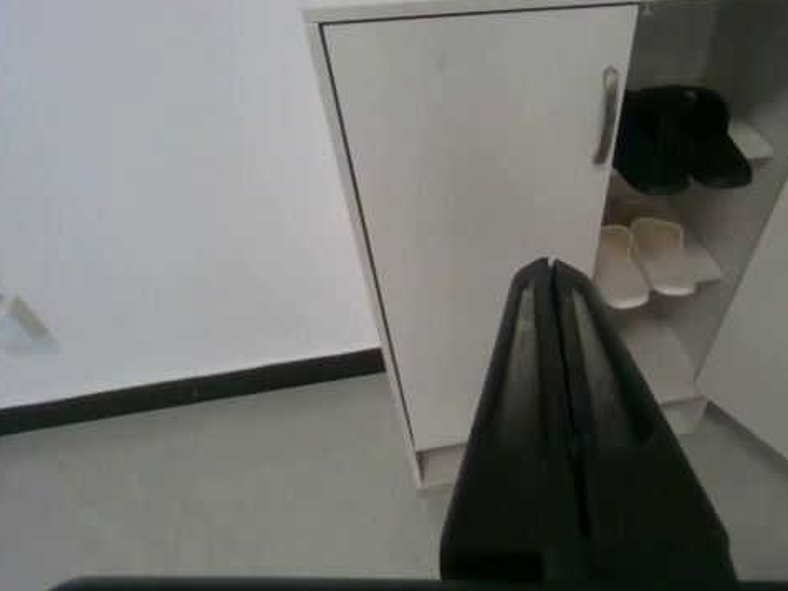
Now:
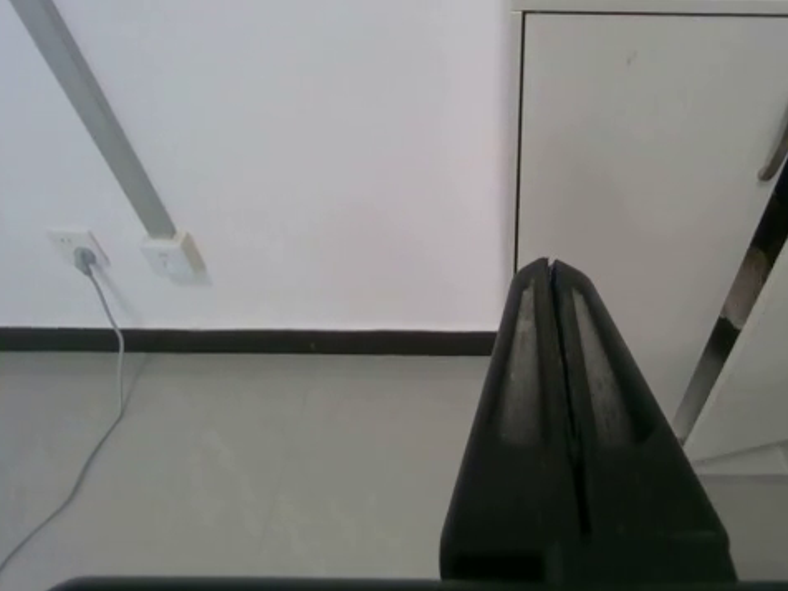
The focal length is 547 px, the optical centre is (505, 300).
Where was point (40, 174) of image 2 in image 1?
out of view
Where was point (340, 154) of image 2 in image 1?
[181, 188]
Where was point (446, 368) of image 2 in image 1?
[343, 392]
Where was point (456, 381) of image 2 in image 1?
[355, 404]
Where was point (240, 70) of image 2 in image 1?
[41, 109]
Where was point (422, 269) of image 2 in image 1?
[298, 295]
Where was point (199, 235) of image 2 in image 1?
[29, 297]
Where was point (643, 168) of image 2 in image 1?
[480, 166]
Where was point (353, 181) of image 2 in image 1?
[202, 214]
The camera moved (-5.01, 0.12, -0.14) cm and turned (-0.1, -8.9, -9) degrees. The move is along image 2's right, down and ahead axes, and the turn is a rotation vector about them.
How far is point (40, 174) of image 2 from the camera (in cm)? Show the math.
In image 1: out of view, so can't triangulate
Estimated depth ≈ 81.7 cm
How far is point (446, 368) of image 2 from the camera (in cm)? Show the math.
In image 1: (343, 392)
Lens distortion: small
Without the rotation = (343, 392) rotated by (0.1, 8.9, 9) degrees = (420, 369)
Shift in x = 420 - 446 = -26 px
Pixels from centre = 420 - 505 = -85 px
Depth = (focal length × move right - pixels from centre × move ahead) / shift = (547 × (-5.01) - (-85) × (-0.14)) / (-26) = (-2740.47 - 11.9) / (-26) = -2752.37 / (-26) = 105.9 cm
